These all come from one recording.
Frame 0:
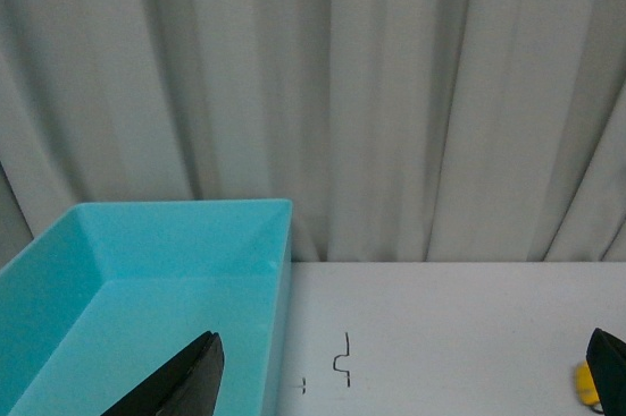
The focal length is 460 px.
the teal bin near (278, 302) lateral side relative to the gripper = left
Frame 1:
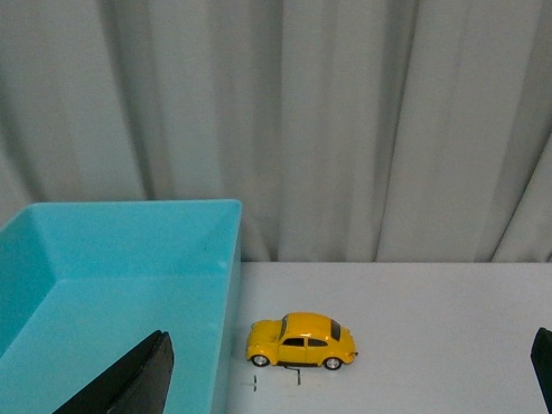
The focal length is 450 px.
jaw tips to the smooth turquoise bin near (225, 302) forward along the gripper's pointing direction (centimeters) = 20.5
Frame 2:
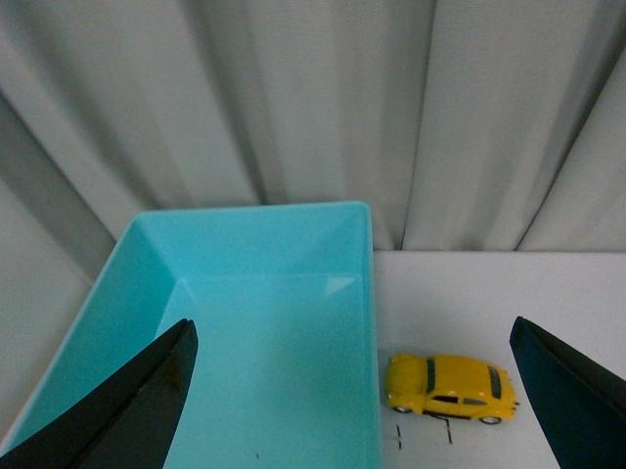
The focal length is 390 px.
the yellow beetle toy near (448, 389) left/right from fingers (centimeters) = right 9.7
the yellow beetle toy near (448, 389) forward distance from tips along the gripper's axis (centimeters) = 12.6
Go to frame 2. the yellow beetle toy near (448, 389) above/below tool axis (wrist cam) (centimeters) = down 18.3
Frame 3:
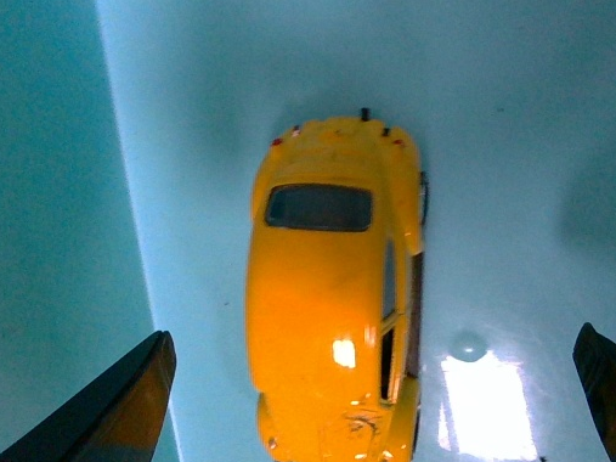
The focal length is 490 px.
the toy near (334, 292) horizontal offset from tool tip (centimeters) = left 0.6
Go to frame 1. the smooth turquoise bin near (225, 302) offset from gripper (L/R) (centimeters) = left 7.1
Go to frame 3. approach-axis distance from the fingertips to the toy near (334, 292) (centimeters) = 0.6
